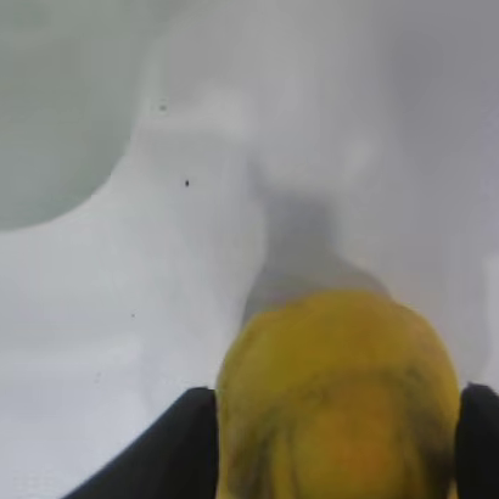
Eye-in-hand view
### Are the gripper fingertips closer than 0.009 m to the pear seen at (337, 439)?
No

